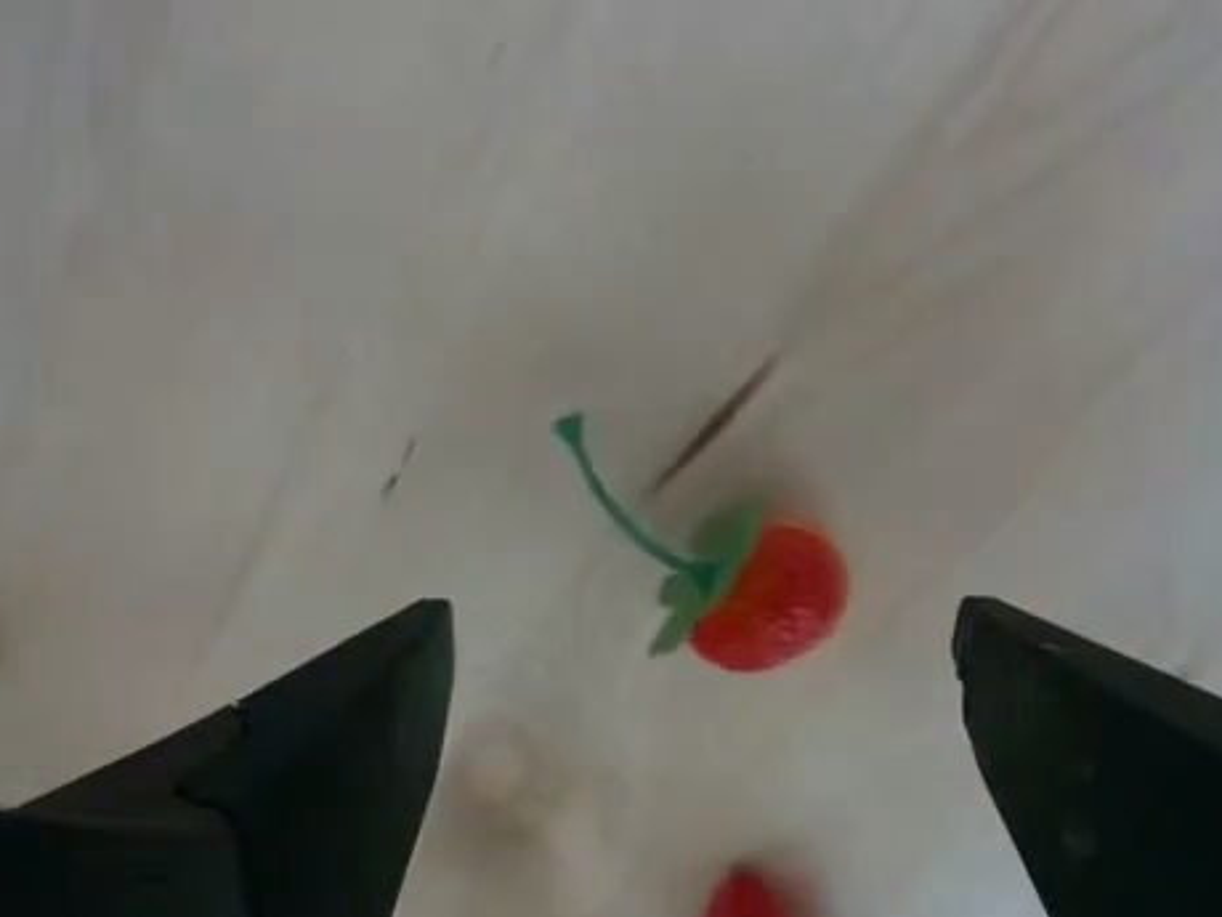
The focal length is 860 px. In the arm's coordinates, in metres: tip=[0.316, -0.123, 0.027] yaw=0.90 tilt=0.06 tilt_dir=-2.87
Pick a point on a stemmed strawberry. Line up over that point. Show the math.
Stemmed strawberry: at (761, 591)
Where the gripper would land: (672, 546)
Offset right in the picture: about 0.014 m
Offset up in the picture: about -0.004 m
Picture right, in the arm's axes = (cos(yaw), sin(yaw)) = (cos(0.90), sin(0.90)) = (0.622, 0.783)
Picture up, in the arm's axes = (-sin(yaw), cos(yaw)) = (-0.783, 0.622)
Move = offset right * picture right + offset up * picture up = 0.014 * (0.622, 0.783) + (-0.004) * (-0.783, 0.622) = (0.012, 0.008) m
Target = tip + move = (0.316, -0.123) + (0.012, 0.008) = (0.328, -0.115) m
Distance to move = sqrt(0.012^2 + 0.008^2) = 0.014 m
Lined up before the move (within 0.02 m)? 0.014 < 0.02, so yes
